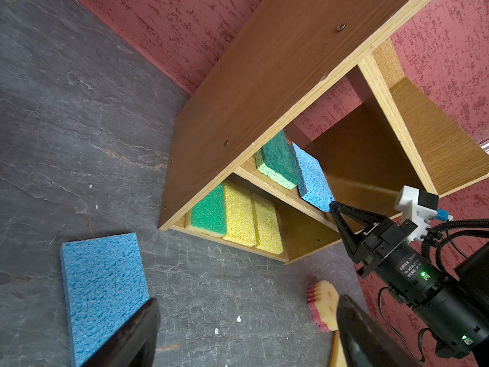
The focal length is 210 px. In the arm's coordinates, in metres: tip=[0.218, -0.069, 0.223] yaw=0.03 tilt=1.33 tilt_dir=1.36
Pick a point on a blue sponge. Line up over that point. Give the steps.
Blue sponge: pixel (102, 268)
Where the gripper would land: (89, 365)
Offset right in the image ≈ -0.027 m (as if seen from straight overhead; perspective puts the point's pixel right of the landing spot)
Offset up in the image ≈ 0.079 m
Image right, in the arm's axes = (cos(yaw), sin(yaw)) = (cos(0.03), sin(0.03)) = (1.000, 0.030)
Image up, in the arm's axes = (-sin(yaw), cos(yaw)) = (-0.030, 1.000)
Move = offset right · image right + offset up · image up = -0.027 · (1.000, 0.030) + 0.079 · (-0.030, 1.000) = (-0.029, 0.078) m
Target = tip + move = (0.218, -0.069) + (-0.029, 0.078) = (0.189, 0.009) m
Length of the move = √((-0.029)² + 0.078²) = 0.083 m
Lined up before the move (within 0.02 m)? 0.083 ≥ 0.02, so no
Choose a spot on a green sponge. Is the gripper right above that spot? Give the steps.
Green sponge: pixel (274, 161)
Where the gripper would land: (89, 365)
Offset right in the image ≈ 0.081 m
Offset up in the image ≈ 0.189 m
Image right, in the arm's axes = (cos(yaw), sin(yaw)) = (cos(0.03), sin(0.03)) = (1.000, 0.030)
Image up, in the arm's axes = (-sin(yaw), cos(yaw)) = (-0.030, 1.000)
Move = offset right · image right + offset up · image up = 0.081 · (1.000, 0.030) + 0.189 · (-0.030, 1.000) = (0.075, 0.191) m
Target = tip + move = (0.218, -0.069) + (0.075, 0.191) = (0.293, 0.122) m
Length of the move = √(0.075² + 0.191²) = 0.205 m
Lined up (within 0.02 m)? 0.205 ≥ 0.02, so no
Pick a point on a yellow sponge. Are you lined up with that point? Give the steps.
Yellow sponge: pixel (264, 210)
Where the gripper would land: (89, 365)
Offset right in the image ≈ 0.230 m
Offset up in the image ≈ 0.278 m
Image right, in the arm's axes = (cos(yaw), sin(yaw)) = (cos(0.03), sin(0.03)) = (1.000, 0.030)
Image up, in the arm's axes = (-sin(yaw), cos(yaw)) = (-0.030, 1.000)
Move = offset right · image right + offset up · image up = 0.230 · (1.000, 0.030) + 0.278 · (-0.030, 1.000) = (0.222, 0.285) m
Target = tip + move = (0.218, -0.069) + (0.222, 0.285) = (0.440, 0.216) m
Length of the move = √(0.222² + 0.285²) = 0.361 m
Lined up (within 0.02 m)? 0.361 ≥ 0.02, so no
